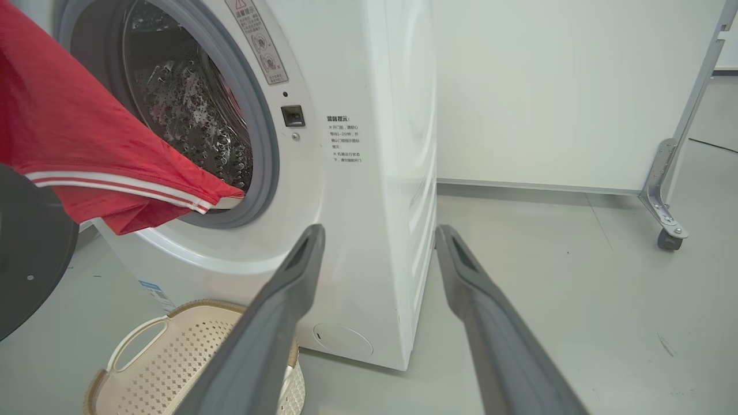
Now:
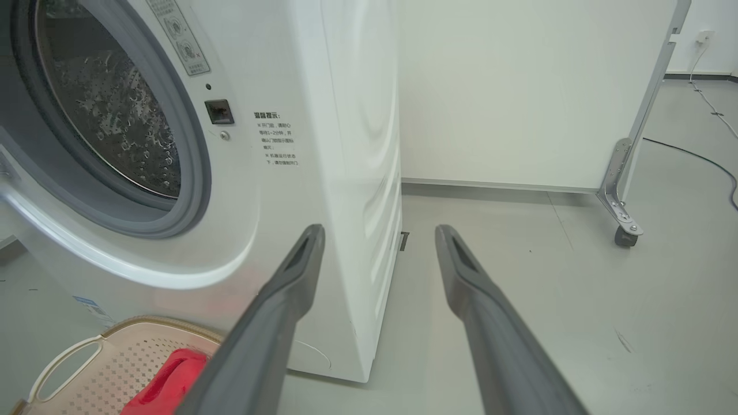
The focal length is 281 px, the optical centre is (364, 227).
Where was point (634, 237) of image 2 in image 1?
[678, 240]
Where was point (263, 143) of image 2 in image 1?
[332, 143]
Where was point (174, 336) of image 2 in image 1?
[230, 319]
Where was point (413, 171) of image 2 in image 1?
[450, 171]
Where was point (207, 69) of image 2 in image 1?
[286, 79]
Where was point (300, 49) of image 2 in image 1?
[372, 62]
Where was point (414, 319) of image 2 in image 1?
[450, 315]
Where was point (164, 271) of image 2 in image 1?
[226, 259]
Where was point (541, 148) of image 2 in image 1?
[580, 149]
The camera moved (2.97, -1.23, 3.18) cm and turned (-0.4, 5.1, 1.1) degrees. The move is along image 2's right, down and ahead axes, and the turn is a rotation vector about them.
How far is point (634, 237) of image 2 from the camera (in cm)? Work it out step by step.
In image 1: (678, 240)
Lens distortion: too large to triangulate
Depth: about 70.3 cm
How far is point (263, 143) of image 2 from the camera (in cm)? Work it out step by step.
In image 1: (332, 143)
Lens distortion: small
With the camera's turn undone = (332, 143) rotated by (0.4, -5.1, -1.1) degrees = (305, 141)
Shift in x = 305 - 263 = 42 px
Pixels from centre = 305 - 364 = -59 px
Depth = (focal length * move right - pixels from centre * move ahead) / shift = (281 * 2.97 - (-59) * 3.18) / 42 = (834.57 - (-187.62)) / 42 = 1022.19 / 42 = 24.3 cm
